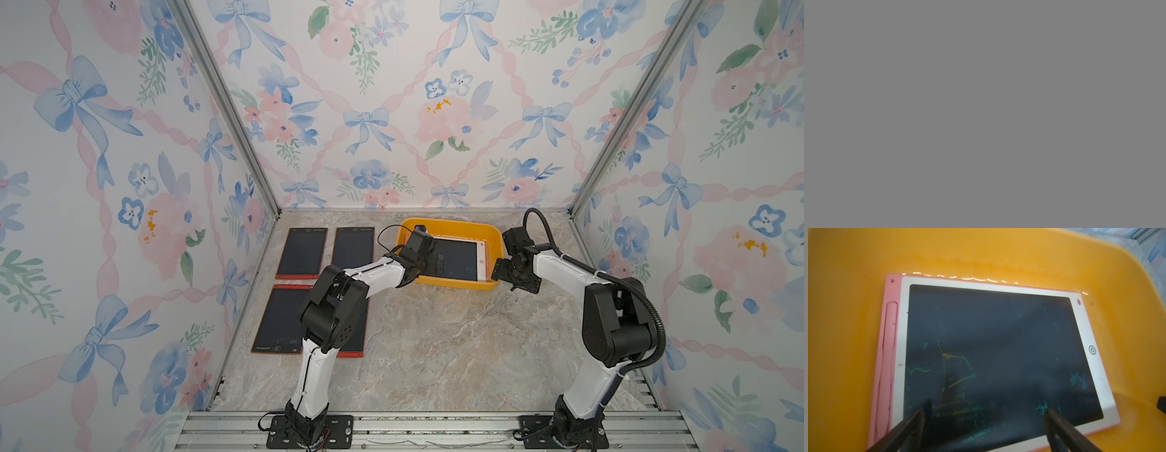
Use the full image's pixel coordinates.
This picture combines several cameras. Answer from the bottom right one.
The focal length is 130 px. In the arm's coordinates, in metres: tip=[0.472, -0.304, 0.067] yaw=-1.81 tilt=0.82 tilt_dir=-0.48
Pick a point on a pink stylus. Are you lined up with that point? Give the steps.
Pink stylus: pixel (891, 344)
Spot straight below the gripper: (975, 406)
Error right in the picture ~ -0.084 m
Error up in the picture ~ 0.055 m
Picture right, in the arm's axes = (cos(yaw), sin(yaw)) = (cos(-1.81), sin(-1.81)) = (-0.237, -0.972)
Picture up, in the arm's axes = (-sin(yaw), cos(yaw)) = (0.972, -0.237)
Move = error right * picture right + error up * picture up = -0.084 * (-0.237, -0.972) + 0.055 * (0.972, -0.237) = (0.073, 0.069) m
Goal = tip + move = (0.472, -0.304) + (0.073, 0.069) = (0.545, -0.235) m
Length of the move = sqrt(0.073**2 + 0.069**2) = 0.100 m
Lined up (within 0.02 m)? 0.100 >= 0.02, so no
